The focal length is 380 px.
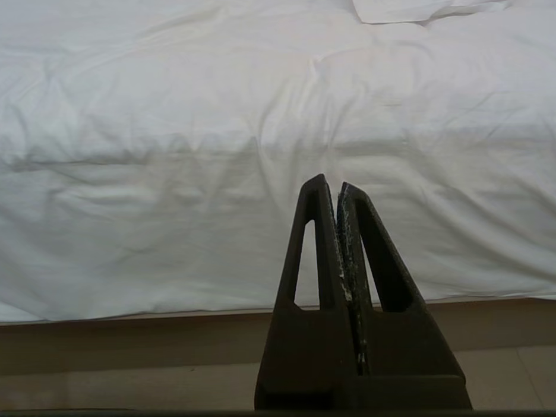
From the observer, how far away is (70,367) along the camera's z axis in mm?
787

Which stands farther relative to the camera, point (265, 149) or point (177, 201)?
point (177, 201)

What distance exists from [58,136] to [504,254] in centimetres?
48.4

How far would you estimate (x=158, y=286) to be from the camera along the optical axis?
47.0 centimetres

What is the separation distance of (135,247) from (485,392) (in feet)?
2.225

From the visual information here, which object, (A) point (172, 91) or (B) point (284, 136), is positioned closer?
(B) point (284, 136)

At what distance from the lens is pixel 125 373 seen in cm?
77.3

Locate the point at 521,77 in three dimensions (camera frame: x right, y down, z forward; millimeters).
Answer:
(244, -132, 367)

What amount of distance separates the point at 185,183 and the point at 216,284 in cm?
14.0

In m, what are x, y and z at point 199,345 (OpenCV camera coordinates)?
(-0.158, 0.279, 0.790)

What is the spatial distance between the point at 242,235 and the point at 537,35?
1.388ft

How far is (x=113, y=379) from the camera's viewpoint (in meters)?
0.766

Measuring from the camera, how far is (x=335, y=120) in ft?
1.189

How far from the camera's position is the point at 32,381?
2.553 ft

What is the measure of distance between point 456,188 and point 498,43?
191 mm

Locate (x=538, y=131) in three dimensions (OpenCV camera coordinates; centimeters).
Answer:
(25.2, -7.5, 35.3)

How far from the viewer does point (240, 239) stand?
42.2 cm

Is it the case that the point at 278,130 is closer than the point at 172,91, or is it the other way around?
the point at 278,130

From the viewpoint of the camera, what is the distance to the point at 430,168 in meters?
0.365

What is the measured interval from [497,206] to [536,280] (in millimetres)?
151

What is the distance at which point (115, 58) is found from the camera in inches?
17.35
